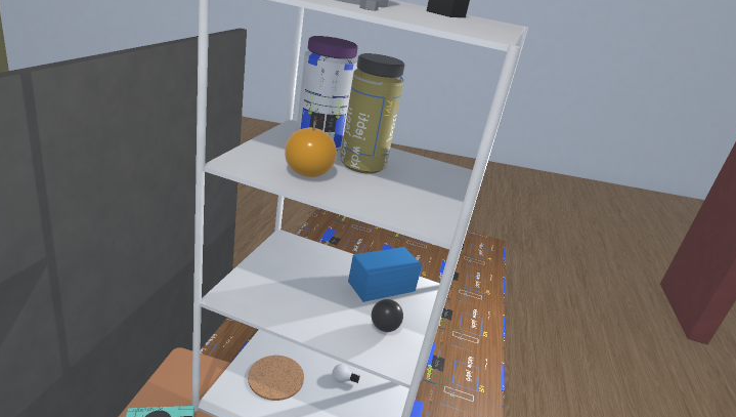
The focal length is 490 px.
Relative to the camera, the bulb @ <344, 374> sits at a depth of 81 cm.
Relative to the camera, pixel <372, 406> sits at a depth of 79 cm.
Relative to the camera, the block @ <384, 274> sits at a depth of 70 cm.
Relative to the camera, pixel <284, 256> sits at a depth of 77 cm.
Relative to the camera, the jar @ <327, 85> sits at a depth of 60 cm.
